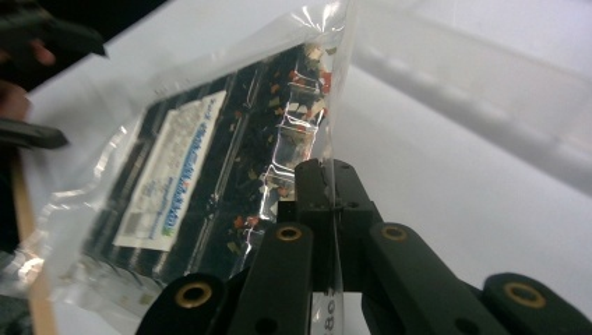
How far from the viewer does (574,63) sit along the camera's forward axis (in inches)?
7.66

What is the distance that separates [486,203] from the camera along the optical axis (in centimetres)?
16.8

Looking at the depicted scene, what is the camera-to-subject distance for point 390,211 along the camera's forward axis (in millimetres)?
181

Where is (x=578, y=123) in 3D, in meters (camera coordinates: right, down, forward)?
(0.163, -0.025, 0.173)

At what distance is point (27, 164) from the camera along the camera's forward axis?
1.008 feet

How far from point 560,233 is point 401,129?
10.1 centimetres

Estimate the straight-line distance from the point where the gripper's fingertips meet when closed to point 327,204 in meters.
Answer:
0.03

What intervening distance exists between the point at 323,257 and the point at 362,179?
0.404 ft

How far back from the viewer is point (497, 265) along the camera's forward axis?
152 millimetres

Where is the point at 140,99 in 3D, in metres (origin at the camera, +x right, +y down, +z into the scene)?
(-0.158, -0.068, 0.307)

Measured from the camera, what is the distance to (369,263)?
0.232 ft

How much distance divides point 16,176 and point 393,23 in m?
0.39

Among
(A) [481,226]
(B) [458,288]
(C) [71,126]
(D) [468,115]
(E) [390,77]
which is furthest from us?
(C) [71,126]

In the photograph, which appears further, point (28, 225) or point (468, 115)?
point (28, 225)

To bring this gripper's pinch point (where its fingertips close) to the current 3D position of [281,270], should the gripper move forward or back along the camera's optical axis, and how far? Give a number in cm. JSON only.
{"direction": "back", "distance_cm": 5.3}

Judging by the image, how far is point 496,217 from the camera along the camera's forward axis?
16.3 cm

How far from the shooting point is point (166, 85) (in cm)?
30.8

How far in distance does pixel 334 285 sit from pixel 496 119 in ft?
0.56

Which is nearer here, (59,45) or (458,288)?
(458,288)

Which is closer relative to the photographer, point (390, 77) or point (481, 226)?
point (481, 226)

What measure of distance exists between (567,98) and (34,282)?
1.288 ft

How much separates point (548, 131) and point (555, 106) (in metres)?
0.02

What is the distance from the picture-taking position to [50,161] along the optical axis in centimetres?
29.9

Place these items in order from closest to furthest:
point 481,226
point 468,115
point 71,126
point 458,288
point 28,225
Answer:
point 458,288 → point 481,226 → point 468,115 → point 28,225 → point 71,126

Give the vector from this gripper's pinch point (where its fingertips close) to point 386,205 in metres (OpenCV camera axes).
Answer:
(0.046, 0.017, 0.071)

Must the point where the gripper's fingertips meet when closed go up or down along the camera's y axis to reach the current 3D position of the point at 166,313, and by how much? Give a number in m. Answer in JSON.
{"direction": "down", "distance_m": 0.018}

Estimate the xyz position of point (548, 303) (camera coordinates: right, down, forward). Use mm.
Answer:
(44, 24, 52)
